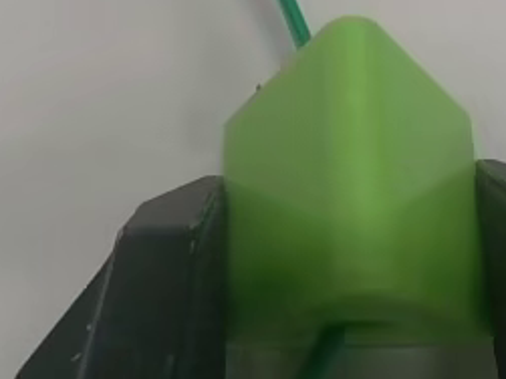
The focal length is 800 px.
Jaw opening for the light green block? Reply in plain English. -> That'd be about 0.028 meters.
